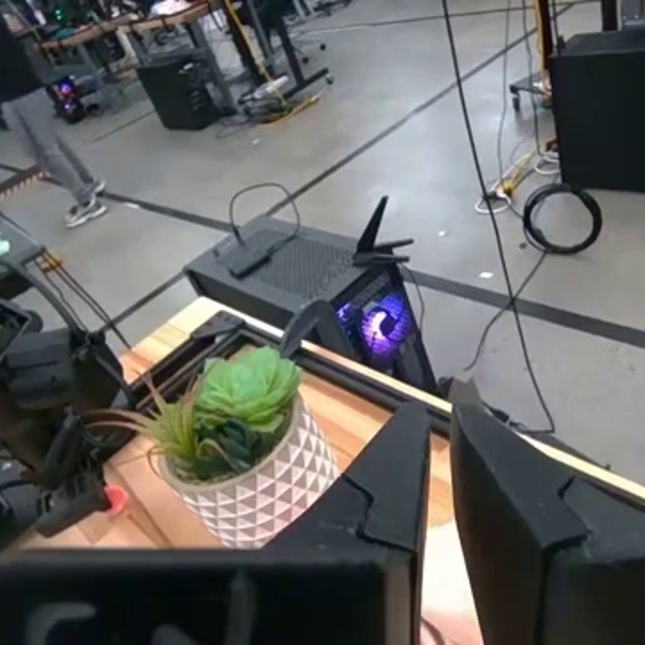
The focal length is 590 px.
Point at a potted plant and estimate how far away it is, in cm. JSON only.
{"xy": [248, 468], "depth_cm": 45.5}
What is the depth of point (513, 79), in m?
3.831
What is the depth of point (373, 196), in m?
3.102
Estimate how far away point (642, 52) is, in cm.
206.4
